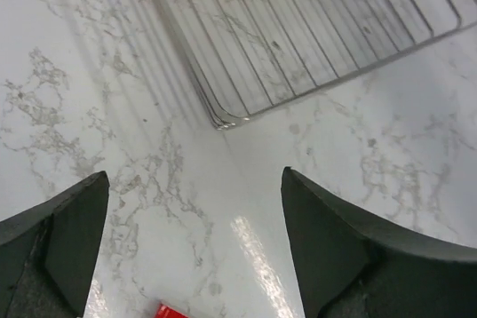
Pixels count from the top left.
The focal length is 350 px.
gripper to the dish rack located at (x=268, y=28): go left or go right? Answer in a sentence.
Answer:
That's right.
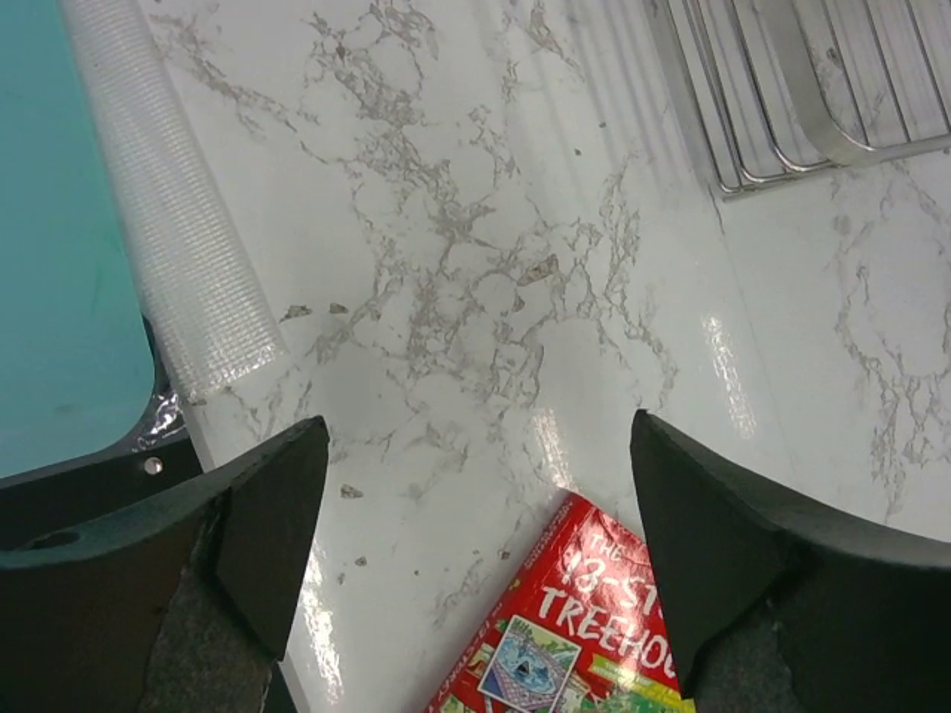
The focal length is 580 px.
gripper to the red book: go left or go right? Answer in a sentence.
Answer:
That's right.
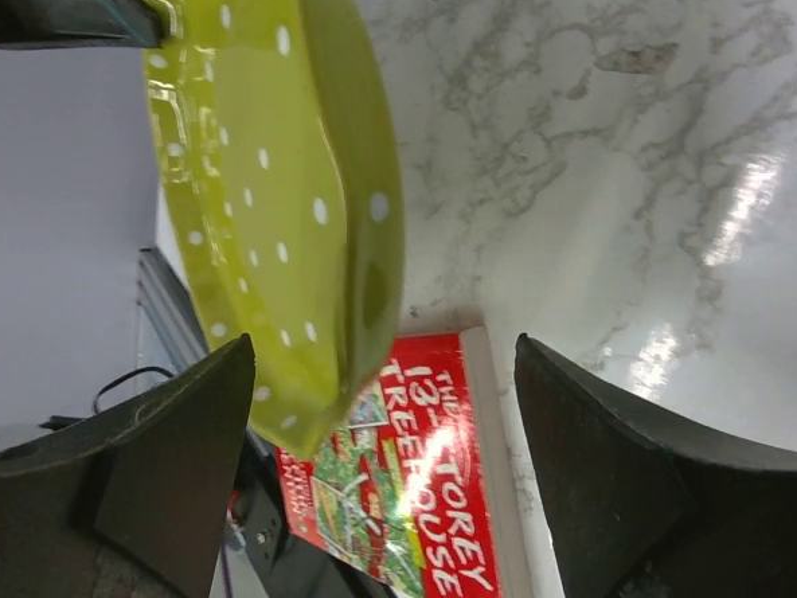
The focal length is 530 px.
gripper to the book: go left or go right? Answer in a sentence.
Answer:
That's right.
